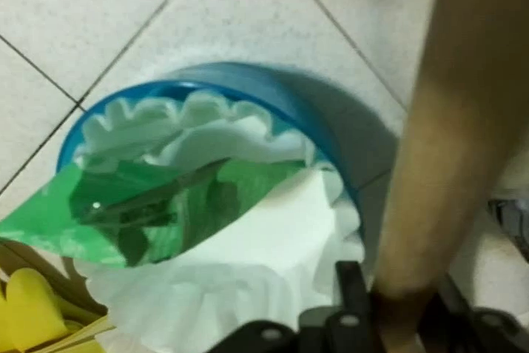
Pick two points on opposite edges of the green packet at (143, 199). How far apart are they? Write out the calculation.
True size: about 3.1 cm
Opposite edges: (142, 264), (144, 162)
Apparent size = sqrt((144 - 142)^2 + (264 - 162)^2) = 102 px
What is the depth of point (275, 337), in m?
0.119
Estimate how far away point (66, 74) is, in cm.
22.9
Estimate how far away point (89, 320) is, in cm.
30.5
